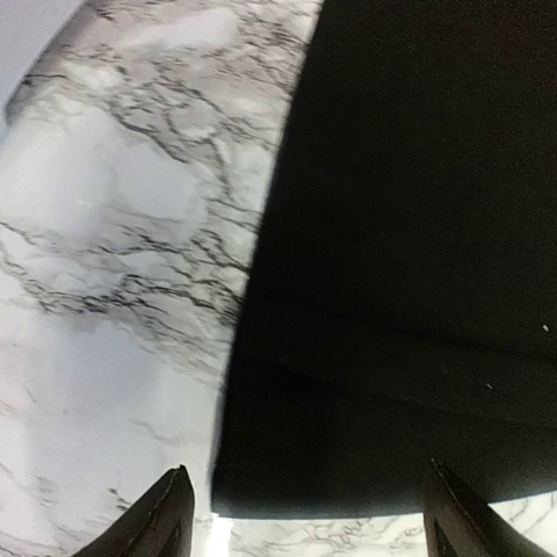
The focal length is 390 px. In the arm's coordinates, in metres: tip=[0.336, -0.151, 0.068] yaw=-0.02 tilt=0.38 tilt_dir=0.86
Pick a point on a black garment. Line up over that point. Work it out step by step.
Black garment: pixel (457, 295)
Spot straight below the gripper: (270, 398)
Offset right in the picture ≈ 0.085 m
Offset up in the picture ≈ 0.037 m
Picture right, in the arm's axes = (cos(yaw), sin(yaw)) = (cos(-0.02), sin(-0.02)) = (1.000, -0.020)
Picture up, in the arm's axes = (-sin(yaw), cos(yaw)) = (0.020, 1.000)
Move = offset right × picture right + offset up × picture up = 0.085 × (1.000, -0.020) + 0.037 × (0.020, 1.000) = (0.086, 0.035) m
Goal = tip + move = (0.336, -0.151) + (0.086, 0.035) = (0.422, -0.116) m
Distance to move = √(0.086² + 0.035²) = 0.093 m
Lined up to begin with (within 0.02 m)? 0.093 ≥ 0.02, so no
